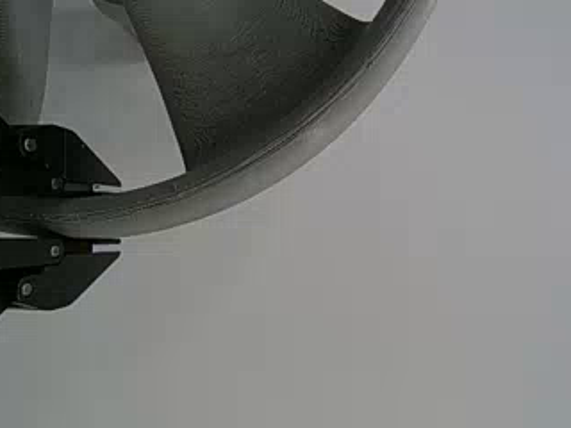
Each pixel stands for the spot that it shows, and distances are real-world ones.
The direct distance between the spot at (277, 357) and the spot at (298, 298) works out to 4.1cm.
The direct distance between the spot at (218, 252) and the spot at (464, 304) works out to 16.8cm.
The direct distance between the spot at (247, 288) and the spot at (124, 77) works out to 16.7cm.
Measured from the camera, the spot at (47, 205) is 11.8cm away.
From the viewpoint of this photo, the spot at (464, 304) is 25.9cm away.
